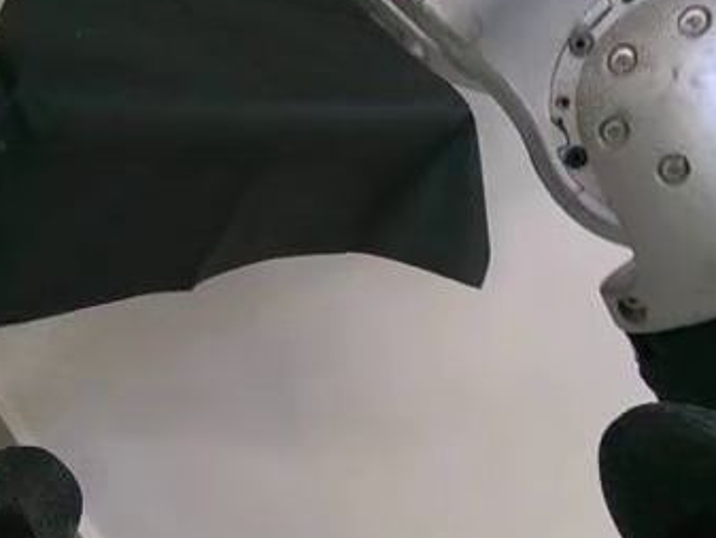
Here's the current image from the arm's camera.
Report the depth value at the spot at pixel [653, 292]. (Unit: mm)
The spot at pixel [653, 292] is at a depth of 177 millimetres.
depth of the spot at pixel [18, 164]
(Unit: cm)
The spot at pixel [18, 164] has a depth from the camera of 28.8 centimetres.
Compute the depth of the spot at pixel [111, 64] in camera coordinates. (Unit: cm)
From the viewpoint of this photo, the spot at pixel [111, 64] is 34.0 centimetres away.
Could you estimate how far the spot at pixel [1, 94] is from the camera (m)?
In camera coordinates, the spot at pixel [1, 94] has a depth of 0.276 metres.
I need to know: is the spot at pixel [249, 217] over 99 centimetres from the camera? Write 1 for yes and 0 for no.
0
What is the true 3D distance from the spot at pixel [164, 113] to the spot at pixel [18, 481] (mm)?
Measured point to point, the spot at pixel [164, 113] and the spot at pixel [18, 481] are 281 millimetres apart.
